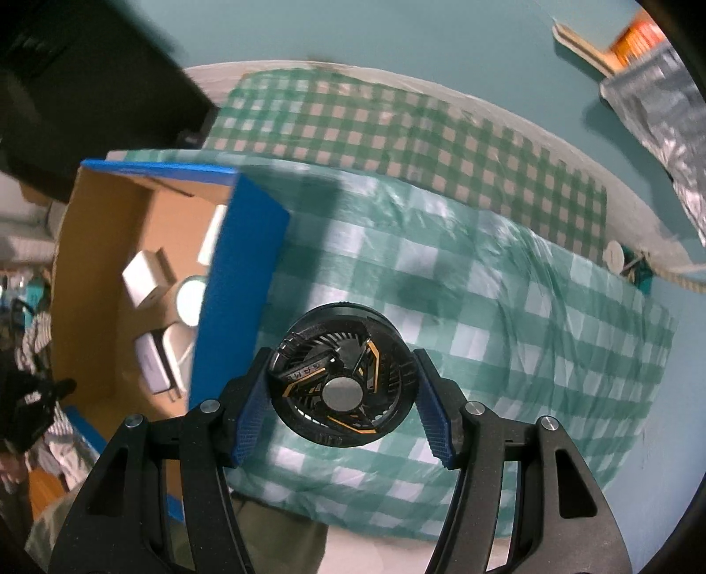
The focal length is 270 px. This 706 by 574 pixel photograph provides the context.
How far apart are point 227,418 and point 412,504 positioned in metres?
0.29

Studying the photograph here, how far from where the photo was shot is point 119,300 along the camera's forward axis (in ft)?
0.90

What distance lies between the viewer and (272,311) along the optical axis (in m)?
0.25

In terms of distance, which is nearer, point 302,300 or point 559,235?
point 302,300

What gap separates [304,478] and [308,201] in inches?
11.57

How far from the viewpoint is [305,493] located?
24.5 centimetres

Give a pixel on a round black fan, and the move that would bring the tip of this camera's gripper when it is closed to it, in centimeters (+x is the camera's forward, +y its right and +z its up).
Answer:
[340, 375], offset (-3.2, -0.2, 0.3)

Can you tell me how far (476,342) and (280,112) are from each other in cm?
70.5

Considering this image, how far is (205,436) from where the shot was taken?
6.1 cm

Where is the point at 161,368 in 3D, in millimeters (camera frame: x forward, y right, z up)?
(225, -185, -85)

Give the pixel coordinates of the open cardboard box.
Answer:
(102, 247)

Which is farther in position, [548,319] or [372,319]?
[548,319]

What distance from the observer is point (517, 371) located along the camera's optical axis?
0.727 feet

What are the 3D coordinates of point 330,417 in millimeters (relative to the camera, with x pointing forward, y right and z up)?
(100, -4, -52)

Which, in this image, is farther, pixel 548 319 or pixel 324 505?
pixel 324 505

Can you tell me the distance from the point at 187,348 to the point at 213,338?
98 mm

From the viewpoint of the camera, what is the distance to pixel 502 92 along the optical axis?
0.42 m

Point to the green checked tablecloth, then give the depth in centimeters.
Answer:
(508, 336), 22.4 centimeters

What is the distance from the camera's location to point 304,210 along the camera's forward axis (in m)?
0.25

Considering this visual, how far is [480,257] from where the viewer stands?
0.23m
